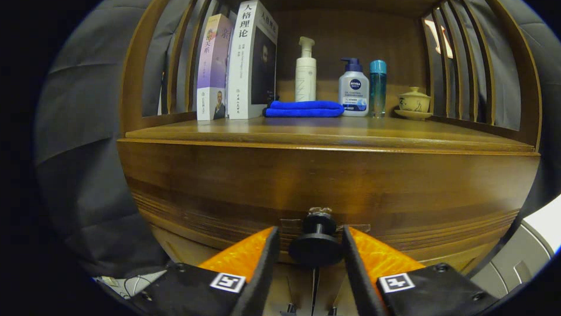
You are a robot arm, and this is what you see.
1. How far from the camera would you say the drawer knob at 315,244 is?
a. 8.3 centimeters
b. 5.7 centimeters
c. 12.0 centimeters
c
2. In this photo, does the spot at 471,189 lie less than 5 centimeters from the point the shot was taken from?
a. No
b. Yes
a
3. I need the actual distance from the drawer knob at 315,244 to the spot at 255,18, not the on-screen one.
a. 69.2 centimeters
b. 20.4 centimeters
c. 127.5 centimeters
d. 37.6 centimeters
d
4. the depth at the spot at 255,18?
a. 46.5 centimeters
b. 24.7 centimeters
b
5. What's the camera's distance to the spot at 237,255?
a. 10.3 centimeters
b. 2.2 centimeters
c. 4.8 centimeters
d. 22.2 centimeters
a
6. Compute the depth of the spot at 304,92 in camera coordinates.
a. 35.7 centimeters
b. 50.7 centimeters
a
